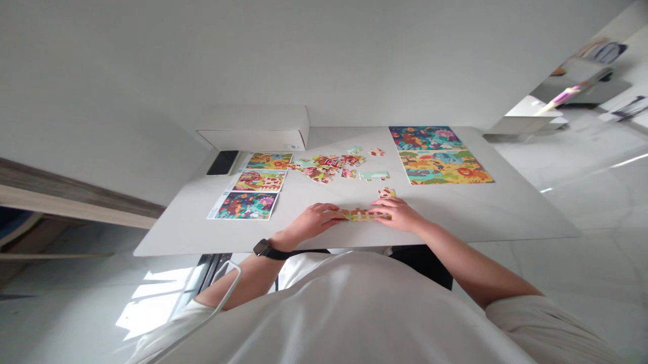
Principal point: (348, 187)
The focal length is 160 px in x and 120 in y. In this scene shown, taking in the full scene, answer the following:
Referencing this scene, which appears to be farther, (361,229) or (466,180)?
(466,180)

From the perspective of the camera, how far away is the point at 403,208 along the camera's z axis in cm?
42.9

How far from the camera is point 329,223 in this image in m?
0.430

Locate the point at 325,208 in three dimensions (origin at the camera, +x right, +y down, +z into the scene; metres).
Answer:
(-0.064, 0.079, 0.443)

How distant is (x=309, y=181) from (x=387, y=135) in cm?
48.1

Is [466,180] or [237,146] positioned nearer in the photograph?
[466,180]

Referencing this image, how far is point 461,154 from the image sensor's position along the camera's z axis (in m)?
0.688

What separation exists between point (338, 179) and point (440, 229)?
1.187ft

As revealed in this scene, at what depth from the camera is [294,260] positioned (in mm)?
545

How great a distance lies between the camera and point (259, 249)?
0.338m

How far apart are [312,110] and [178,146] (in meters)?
0.640

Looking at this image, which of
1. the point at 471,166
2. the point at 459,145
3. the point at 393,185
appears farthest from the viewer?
the point at 459,145

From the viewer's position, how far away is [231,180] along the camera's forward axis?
563mm

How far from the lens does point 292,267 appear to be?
51.6cm

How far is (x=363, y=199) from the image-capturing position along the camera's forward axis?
52.2 cm

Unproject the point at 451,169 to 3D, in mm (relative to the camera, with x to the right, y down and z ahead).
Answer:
(406, -89, 627)

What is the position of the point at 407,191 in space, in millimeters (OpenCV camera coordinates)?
(204, 23, 553)

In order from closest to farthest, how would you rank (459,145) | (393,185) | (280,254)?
(280,254) → (393,185) → (459,145)

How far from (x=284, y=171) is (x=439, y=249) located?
572 millimetres

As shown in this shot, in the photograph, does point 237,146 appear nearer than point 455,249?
No

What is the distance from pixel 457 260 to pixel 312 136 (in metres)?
0.753

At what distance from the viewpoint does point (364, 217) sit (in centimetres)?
48.4

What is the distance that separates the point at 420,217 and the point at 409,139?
0.522m
